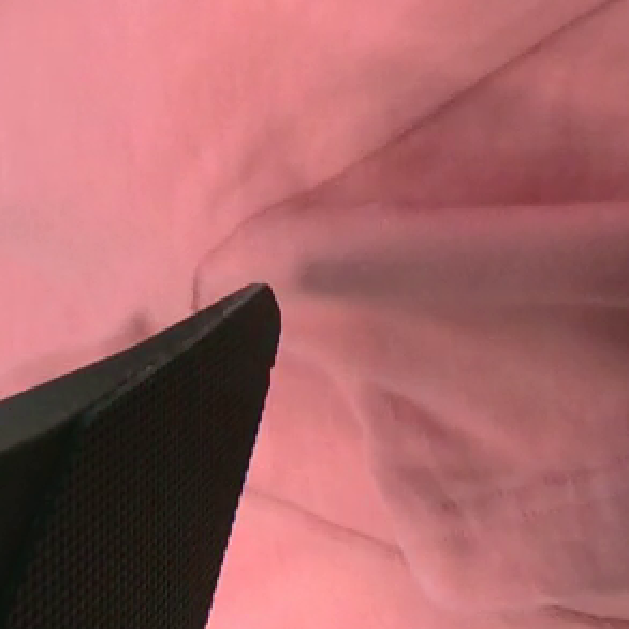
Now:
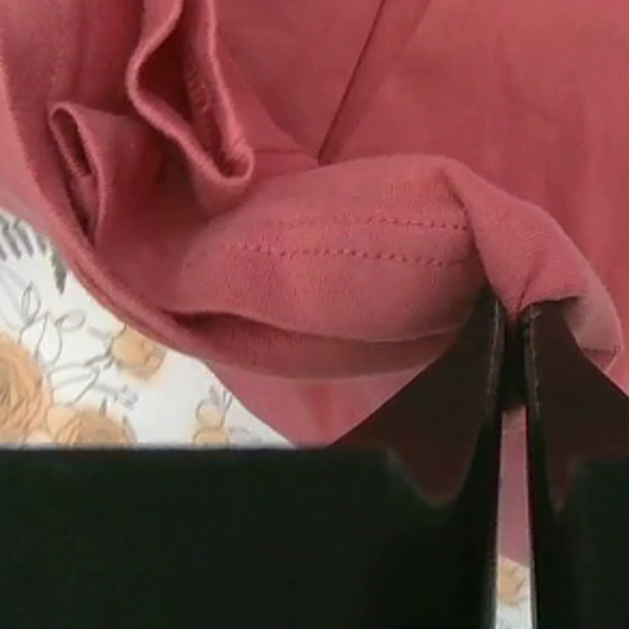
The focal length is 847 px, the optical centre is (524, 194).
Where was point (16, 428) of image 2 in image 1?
out of view
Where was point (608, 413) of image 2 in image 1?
on the gripper
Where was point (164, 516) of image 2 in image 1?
on the gripper
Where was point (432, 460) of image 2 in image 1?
on the gripper
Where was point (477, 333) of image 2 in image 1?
on the gripper
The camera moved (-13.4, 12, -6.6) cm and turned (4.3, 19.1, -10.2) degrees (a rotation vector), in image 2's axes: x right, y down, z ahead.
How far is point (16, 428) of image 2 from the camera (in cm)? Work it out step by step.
Same point in image 1: out of view, so can't triangulate
Estimated depth ≈ 28.6 cm
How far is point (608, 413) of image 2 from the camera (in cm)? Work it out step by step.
Same point in image 1: it moves with the camera, so can't triangulate
Estimated depth ≈ 8.8 cm
